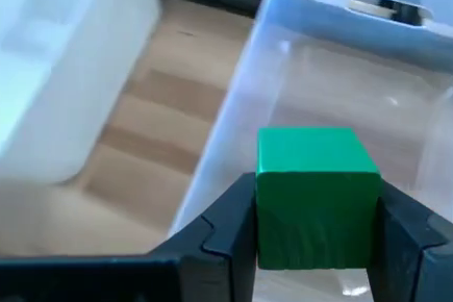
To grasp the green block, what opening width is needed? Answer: 3.0 cm
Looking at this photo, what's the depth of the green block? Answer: 8.2 cm
